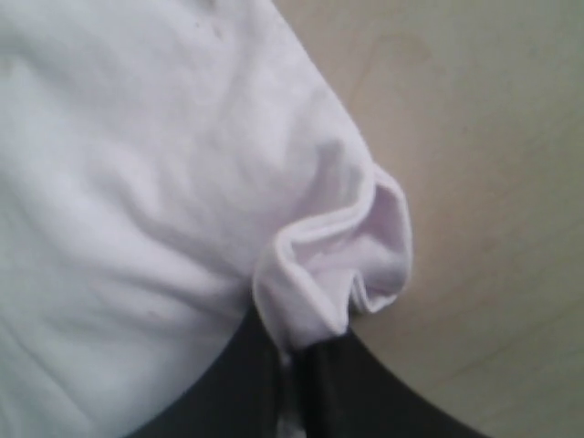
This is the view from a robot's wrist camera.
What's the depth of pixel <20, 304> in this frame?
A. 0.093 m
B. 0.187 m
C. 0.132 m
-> C. 0.132 m
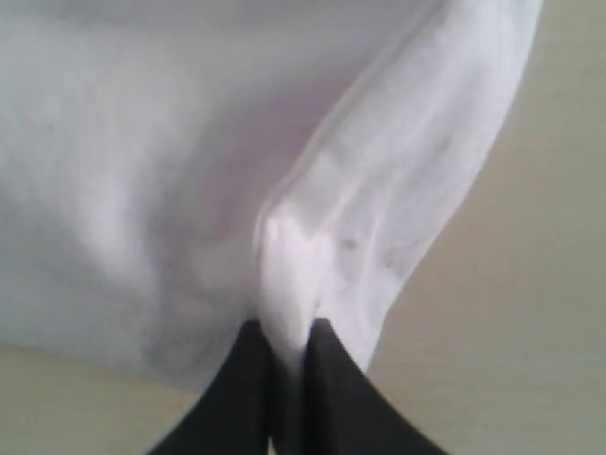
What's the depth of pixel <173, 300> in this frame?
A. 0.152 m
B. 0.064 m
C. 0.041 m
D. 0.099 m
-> A. 0.152 m
